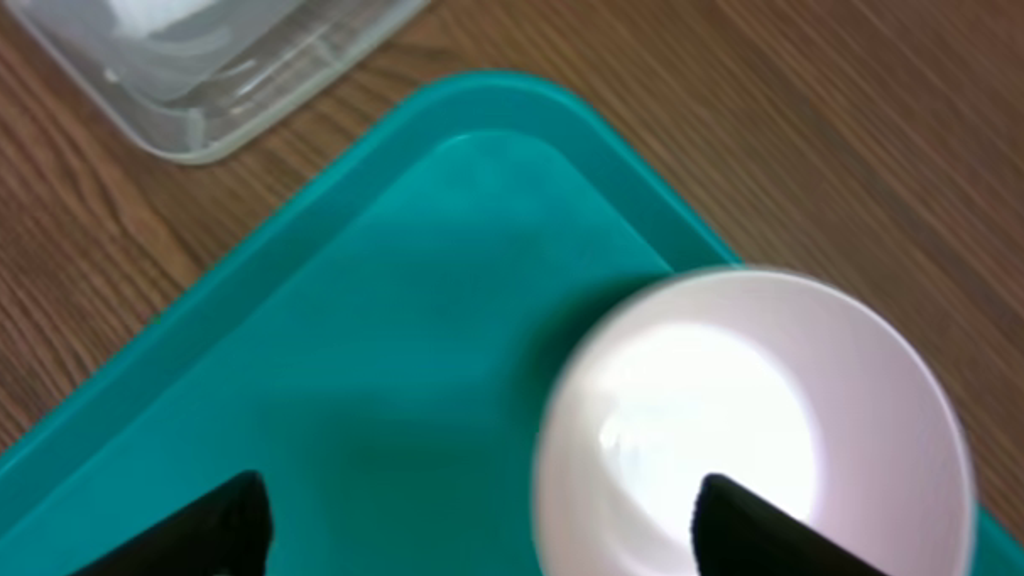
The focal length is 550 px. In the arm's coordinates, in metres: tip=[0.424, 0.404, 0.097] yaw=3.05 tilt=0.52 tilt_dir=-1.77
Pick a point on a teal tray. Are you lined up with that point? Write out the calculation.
Teal tray: pixel (343, 369)
Where the gripper would land: (463, 425)
Error right in the picture ≈ -0.042 m
Error up in the picture ≈ 0.020 m
Picture right, in the arm's axes = (cos(yaw), sin(yaw)) = (cos(3.05), sin(3.05)) = (-0.996, 0.091)
Picture up, in the arm's axes = (-sin(yaw), cos(yaw)) = (-0.091, -0.996)
Move = error right · picture right + error up · picture up = -0.042 · (-0.996, 0.091) + 0.020 · (-0.091, -0.996) = (0.040, -0.024) m
New position = tip + move = (0.424, 0.404) + (0.040, -0.024) = (0.464, 0.380) m
Distance to move = √(0.040² + (-0.024)²) = 0.047 m
Lined up (within 0.02 m)? 0.047 ≥ 0.02, so no
